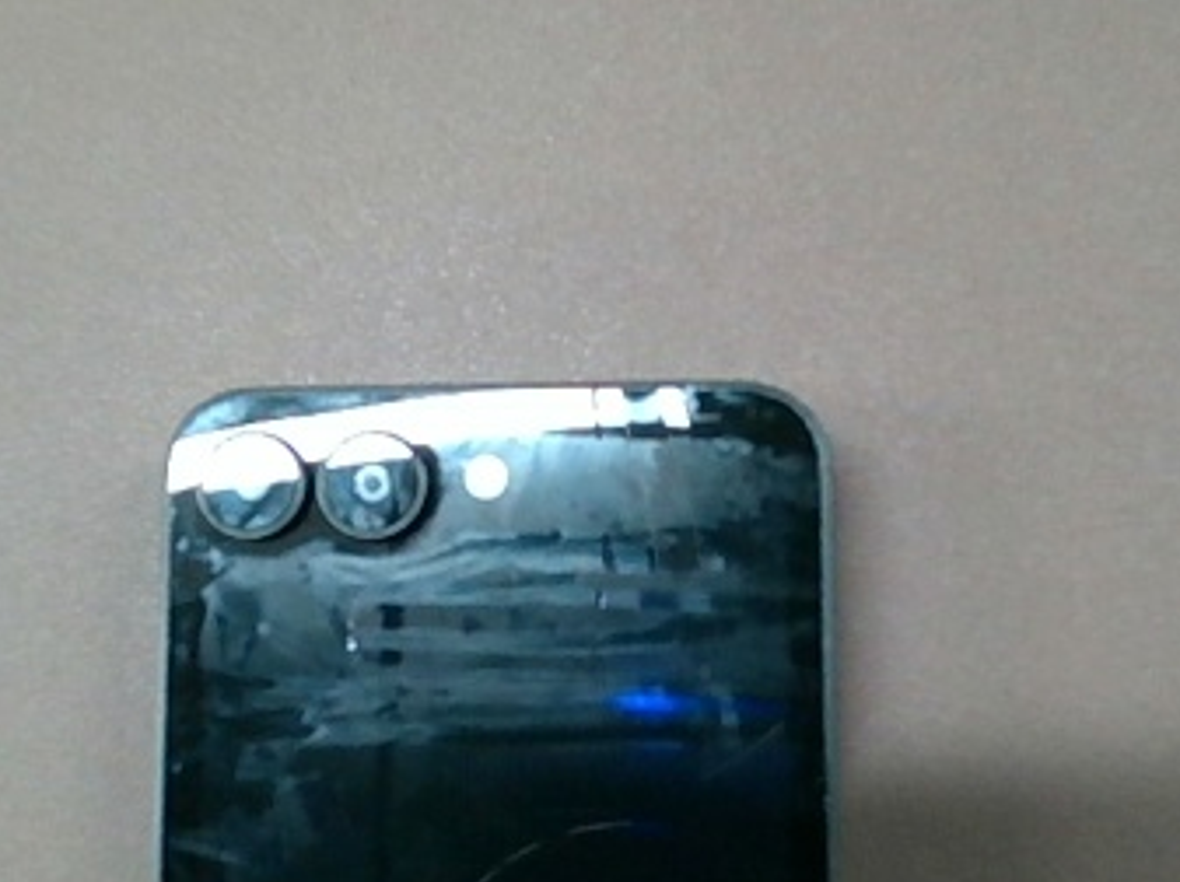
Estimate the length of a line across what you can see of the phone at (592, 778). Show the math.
Actual size: about 7.4 cm
Endpoints: (166, 778), (831, 778)
Apparent size = 831 - 166 = 665 px
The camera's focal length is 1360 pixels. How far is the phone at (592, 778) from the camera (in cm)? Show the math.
Distance = focal length * actual size / apparent size = 1360 * 7.4 / 665 = 15.1 cm
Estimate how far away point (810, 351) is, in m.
0.16
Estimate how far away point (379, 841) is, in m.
0.15
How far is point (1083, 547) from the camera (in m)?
0.16
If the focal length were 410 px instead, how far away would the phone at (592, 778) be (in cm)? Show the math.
Distance = focal length * actual size / apparent size = 410 * 7.4 / 665 = 4.6 cm
